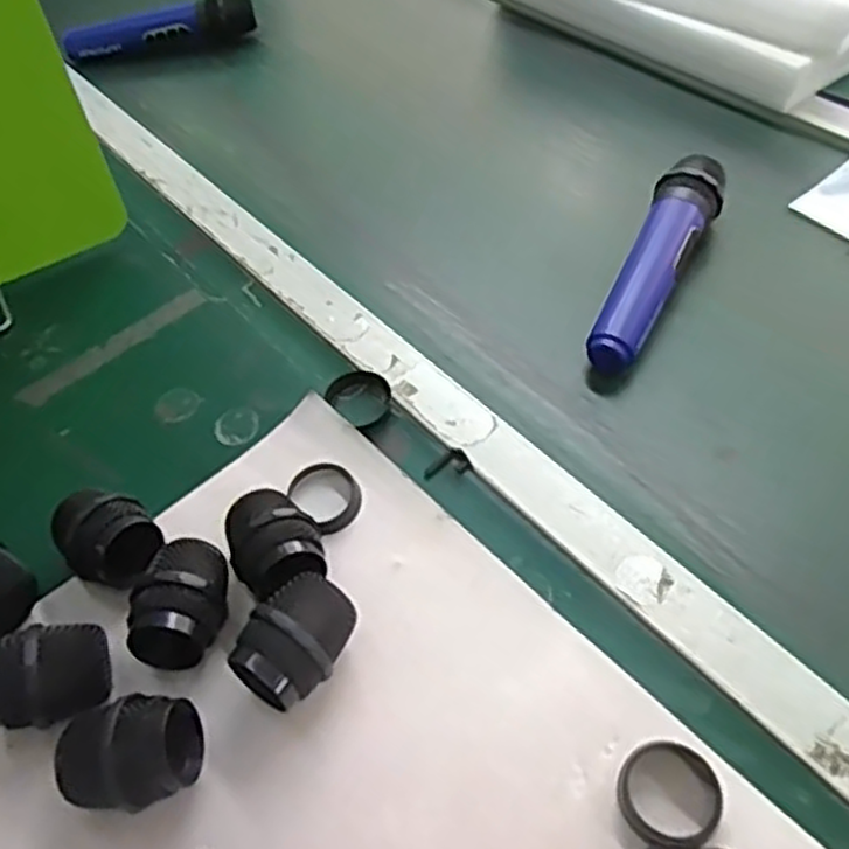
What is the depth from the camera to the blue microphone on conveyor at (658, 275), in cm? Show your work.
Opposite edges: (713, 158), (593, 371)
Real span across the line of sight: about 17.0 cm
Span in the image = sqrt((713 - 593)^2 + (371 - 158)^2) = 244 px
Focal length: about 860 px
Depth = focal length * real span / span in the image = 860 * 17.0 / 244 = 59.9 cm
